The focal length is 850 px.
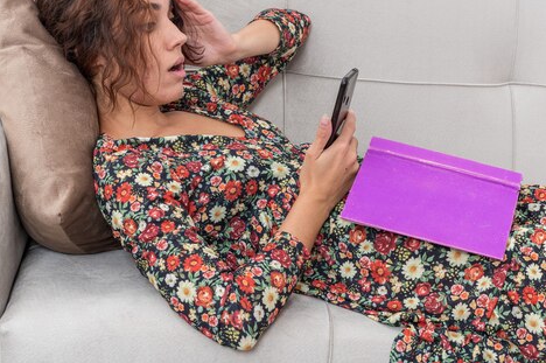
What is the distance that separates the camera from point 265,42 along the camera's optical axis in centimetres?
163

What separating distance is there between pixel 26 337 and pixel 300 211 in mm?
448

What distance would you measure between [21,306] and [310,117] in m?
0.75

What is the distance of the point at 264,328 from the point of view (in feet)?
4.06

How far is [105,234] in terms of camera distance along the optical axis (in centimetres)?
140

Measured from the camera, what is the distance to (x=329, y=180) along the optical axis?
1371 millimetres

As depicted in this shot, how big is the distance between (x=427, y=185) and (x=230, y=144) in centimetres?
34

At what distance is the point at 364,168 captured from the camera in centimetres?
143

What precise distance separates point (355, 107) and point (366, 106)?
0.03 metres

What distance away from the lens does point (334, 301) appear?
139 cm

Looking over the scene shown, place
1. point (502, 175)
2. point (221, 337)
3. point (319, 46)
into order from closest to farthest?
point (221, 337) → point (502, 175) → point (319, 46)

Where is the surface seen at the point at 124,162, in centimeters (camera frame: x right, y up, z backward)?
(-23, 3, -131)

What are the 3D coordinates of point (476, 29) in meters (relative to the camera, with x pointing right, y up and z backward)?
(0.43, 0.32, -1.79)

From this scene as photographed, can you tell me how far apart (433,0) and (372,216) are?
62cm

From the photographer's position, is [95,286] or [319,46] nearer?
[95,286]

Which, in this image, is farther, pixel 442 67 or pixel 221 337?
pixel 442 67

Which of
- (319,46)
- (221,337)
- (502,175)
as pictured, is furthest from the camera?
(319,46)

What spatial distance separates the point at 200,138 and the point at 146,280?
27cm

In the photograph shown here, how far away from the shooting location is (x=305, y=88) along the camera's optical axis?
1776mm

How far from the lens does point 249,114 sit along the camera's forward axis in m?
1.61

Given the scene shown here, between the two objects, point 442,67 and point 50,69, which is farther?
point 442,67

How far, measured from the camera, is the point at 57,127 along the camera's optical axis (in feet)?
4.40

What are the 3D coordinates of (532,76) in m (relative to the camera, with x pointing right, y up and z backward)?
(0.55, 0.22, -1.81)
